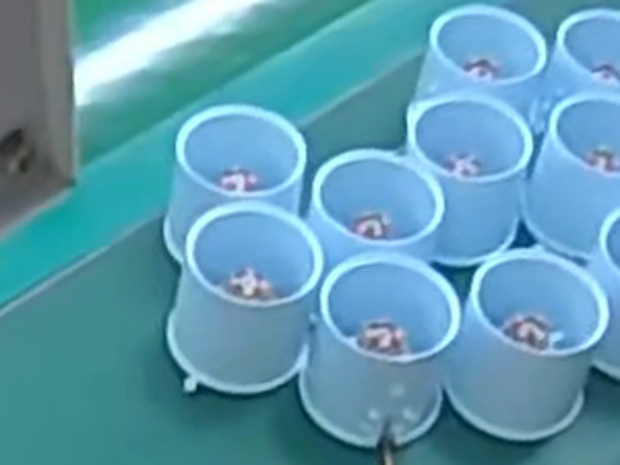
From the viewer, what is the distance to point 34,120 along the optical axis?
230 mm

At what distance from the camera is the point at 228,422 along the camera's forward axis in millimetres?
604

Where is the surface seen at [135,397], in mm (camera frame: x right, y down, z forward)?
(-69, 65, 618)

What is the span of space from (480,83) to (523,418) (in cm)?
15.3

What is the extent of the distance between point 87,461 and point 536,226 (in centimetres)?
21.8

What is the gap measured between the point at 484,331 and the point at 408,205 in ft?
0.204

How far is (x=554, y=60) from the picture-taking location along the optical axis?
705 mm

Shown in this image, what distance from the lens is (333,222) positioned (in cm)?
61.4

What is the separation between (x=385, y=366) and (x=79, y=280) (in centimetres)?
13.9

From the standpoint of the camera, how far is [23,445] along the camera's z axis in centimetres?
61.2

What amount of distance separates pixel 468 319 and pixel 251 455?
98 millimetres

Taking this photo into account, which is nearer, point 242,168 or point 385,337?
point 385,337

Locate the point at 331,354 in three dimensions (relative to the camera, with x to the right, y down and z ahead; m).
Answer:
(0.008, 0.045, 0.583)

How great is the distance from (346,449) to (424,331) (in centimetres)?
5.4

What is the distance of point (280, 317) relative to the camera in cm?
59.5

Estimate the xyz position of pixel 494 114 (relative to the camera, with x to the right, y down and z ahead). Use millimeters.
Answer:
(78, -49, 657)

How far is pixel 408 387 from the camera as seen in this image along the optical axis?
1.907 ft

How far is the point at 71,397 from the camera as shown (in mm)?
619

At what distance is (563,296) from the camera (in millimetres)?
605
